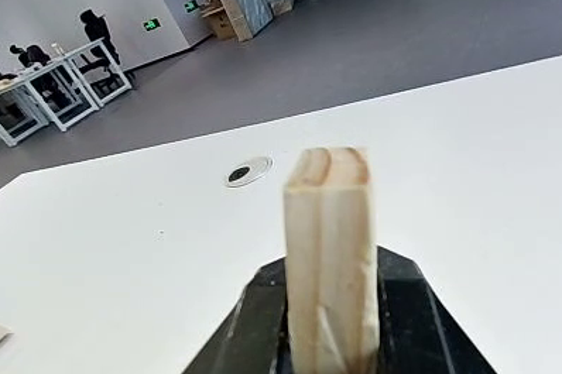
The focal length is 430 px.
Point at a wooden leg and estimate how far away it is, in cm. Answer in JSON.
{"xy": [331, 247], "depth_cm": 6.1}
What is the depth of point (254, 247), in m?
0.39
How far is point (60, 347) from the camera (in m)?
0.38
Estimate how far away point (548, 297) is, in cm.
23.9
